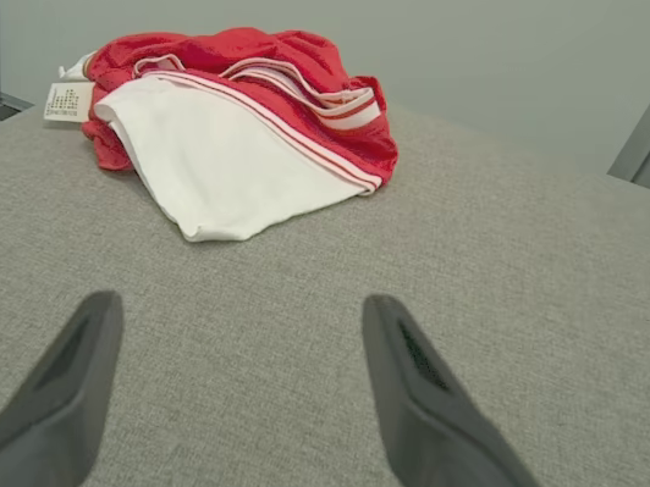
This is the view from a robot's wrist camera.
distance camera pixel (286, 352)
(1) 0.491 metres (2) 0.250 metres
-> 2
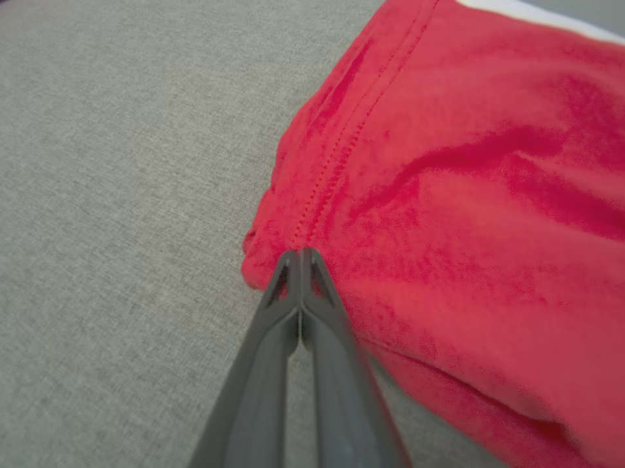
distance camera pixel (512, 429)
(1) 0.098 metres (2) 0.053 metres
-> 1
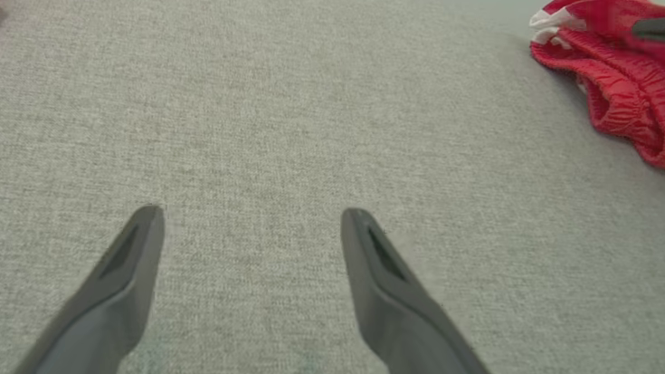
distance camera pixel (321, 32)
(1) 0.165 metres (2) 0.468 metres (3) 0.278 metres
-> 3
